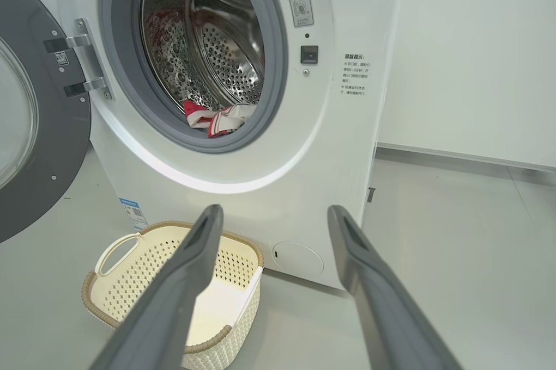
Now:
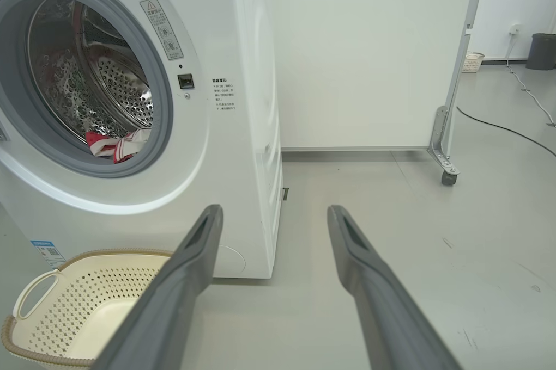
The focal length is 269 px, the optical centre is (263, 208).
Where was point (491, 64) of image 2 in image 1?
out of view
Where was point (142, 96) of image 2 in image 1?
[239, 68]
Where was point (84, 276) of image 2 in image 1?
[162, 243]
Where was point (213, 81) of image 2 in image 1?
[346, 57]
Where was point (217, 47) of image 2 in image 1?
[362, 13]
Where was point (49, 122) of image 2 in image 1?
[152, 86]
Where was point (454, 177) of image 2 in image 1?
out of view
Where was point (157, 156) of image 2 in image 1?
[256, 136]
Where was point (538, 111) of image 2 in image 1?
out of view
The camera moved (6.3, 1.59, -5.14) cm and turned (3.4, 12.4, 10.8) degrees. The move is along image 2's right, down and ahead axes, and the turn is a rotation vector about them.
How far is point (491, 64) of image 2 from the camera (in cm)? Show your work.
In image 1: out of view, so can't triangulate
Estimated depth ≈ 229.0 cm
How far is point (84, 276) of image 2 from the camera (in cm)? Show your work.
In image 1: (162, 243)
Lens distortion: small
Without the rotation = (162, 243) rotated by (-3.4, -12.4, -10.8) degrees = (99, 291)
Parallax in x = 99 − 84 = 15 px
Pixels from centre = 99 − 263 = -164 px
Depth = (focal length × move right − pixels from centre × move ahead) ÷ parallax = (269 × 6.3 − (-164) × (-5.14)) ÷ 15 = (1694.7 − 842.96) ÷ 15 = 851.74 ÷ 15 = 56.8 cm
